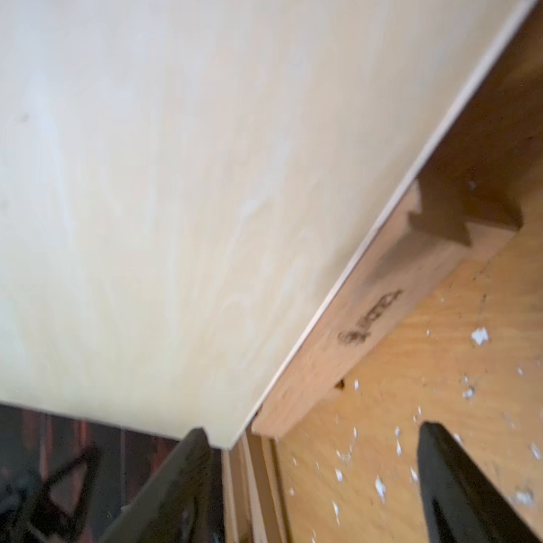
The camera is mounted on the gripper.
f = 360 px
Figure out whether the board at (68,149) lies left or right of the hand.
Left, judging by the image.

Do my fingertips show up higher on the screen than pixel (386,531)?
Yes.

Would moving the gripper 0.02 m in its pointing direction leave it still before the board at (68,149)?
Yes

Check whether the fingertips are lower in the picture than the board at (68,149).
Yes.

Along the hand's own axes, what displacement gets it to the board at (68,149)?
Move the gripper 0.068 m left, 0.067 m up and 0.033 m forward.

